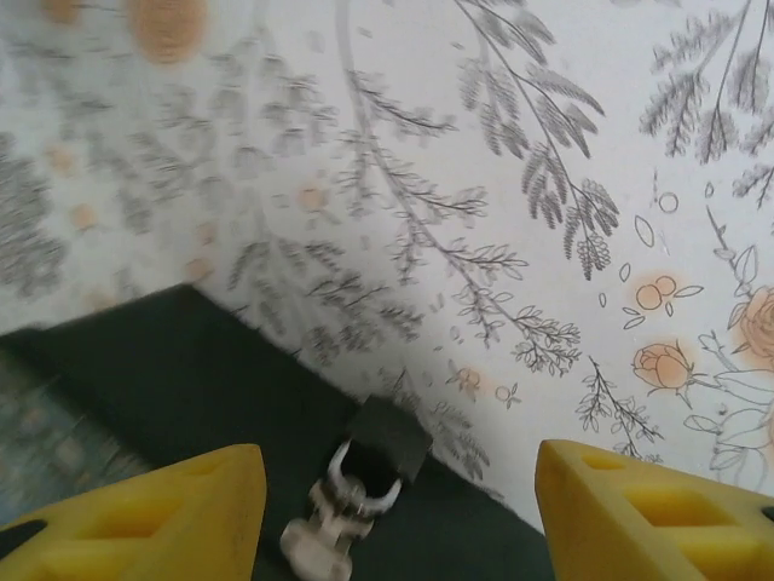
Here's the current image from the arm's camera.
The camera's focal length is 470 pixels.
Question: From the fingertips, how far forward (along the gripper axis) is the black hasp near (390,438)?
A. 2.9cm
B. 6.3cm
Answer: B

Question: lateral delta fingertips to the padlock near (325,523)
A. 2.2cm right
B. 2.2cm left
Answer: B

Question: how about the padlock near (325,523), up or down from the gripper's centerline in the gripper cam?
A. up
B. down
Answer: B

Question: what's the forward distance to the padlock near (325,523) from the fingertips along the tool axis
A. 2.7cm
B. 4.9cm
Answer: A

